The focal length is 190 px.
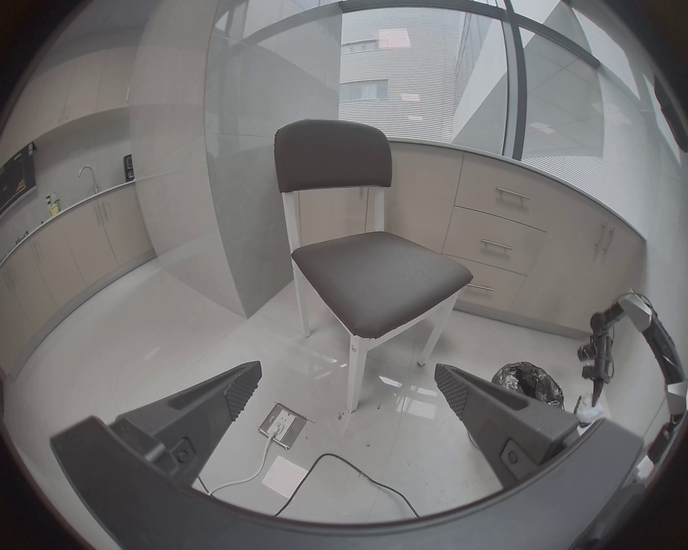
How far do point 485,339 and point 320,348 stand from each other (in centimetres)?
81.7

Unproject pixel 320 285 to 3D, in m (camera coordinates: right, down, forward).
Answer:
(-0.050, 0.023, 0.383)

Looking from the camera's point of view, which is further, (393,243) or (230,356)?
(230,356)

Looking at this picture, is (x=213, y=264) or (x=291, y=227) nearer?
(x=291, y=227)

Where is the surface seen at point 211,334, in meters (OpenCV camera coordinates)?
(-0.627, 0.282, 0.739)

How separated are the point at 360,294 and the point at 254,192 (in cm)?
66.3

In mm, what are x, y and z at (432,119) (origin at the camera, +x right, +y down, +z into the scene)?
(566, -1003, 904)

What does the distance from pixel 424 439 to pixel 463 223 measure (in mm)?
823

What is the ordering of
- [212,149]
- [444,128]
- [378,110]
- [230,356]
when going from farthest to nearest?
[378,110], [444,128], [230,356], [212,149]

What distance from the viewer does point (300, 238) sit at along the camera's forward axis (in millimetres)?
1065

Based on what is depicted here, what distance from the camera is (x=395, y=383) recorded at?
0.615 meters

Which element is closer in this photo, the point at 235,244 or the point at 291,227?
the point at 291,227

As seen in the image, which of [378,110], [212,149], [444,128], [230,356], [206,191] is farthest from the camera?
[378,110]

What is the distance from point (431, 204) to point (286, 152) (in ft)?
1.967

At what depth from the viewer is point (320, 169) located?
1.516 feet

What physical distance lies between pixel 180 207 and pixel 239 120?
1.545ft

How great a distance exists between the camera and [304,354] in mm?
712

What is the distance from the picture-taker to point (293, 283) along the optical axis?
1133 millimetres

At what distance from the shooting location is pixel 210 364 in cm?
61.3

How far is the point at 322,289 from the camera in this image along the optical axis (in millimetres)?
375

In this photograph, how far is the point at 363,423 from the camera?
49.5 cm

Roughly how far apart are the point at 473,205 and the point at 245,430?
1.161m

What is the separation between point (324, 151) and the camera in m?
0.447
